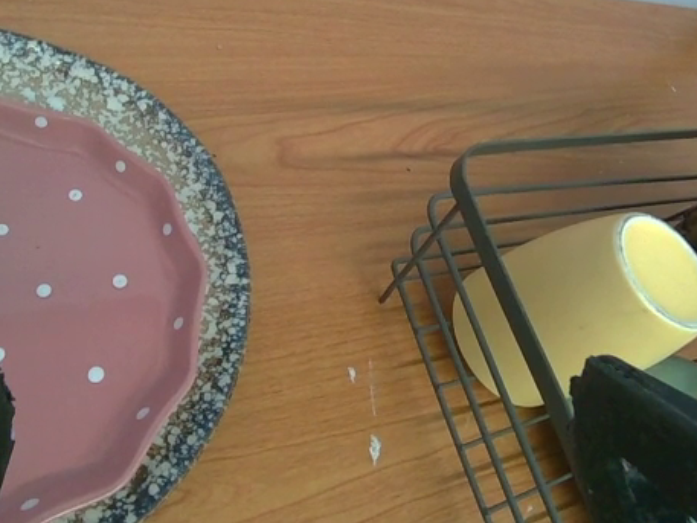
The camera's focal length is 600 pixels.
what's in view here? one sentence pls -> A polka-dot plate with a wavy rim sits on a larger speckled plate on a wood-grain surface, next to a dark wire rack with a yellow cup lying in it.
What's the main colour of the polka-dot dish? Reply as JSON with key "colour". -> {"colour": "pink"}
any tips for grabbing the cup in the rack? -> Grip gently, avoid the wires
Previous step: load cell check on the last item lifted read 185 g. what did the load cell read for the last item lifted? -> 185 g
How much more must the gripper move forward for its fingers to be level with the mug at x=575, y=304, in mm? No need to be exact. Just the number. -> 152
